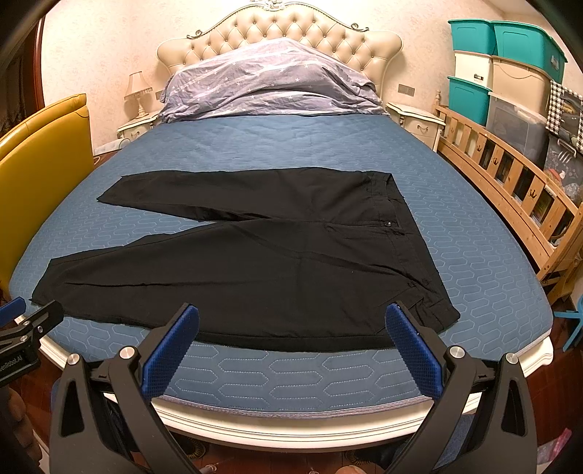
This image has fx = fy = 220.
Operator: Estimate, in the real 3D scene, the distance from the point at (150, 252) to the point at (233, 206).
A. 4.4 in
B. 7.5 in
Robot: B
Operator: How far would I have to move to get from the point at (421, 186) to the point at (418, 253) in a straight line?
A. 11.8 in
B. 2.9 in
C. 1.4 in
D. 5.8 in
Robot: A
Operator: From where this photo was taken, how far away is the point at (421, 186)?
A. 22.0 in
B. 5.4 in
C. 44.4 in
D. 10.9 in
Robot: A
